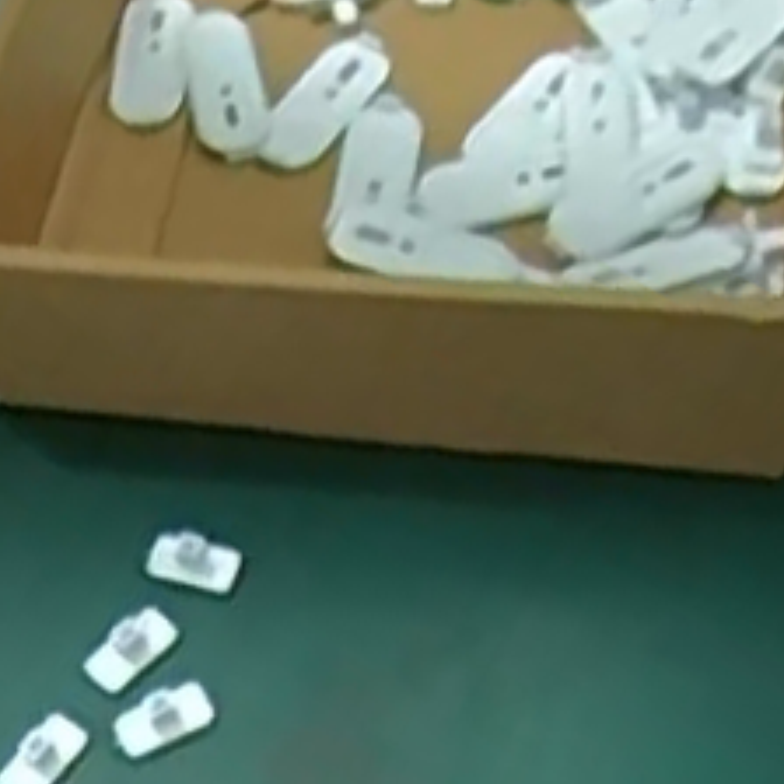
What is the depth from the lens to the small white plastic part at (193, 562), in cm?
44.5
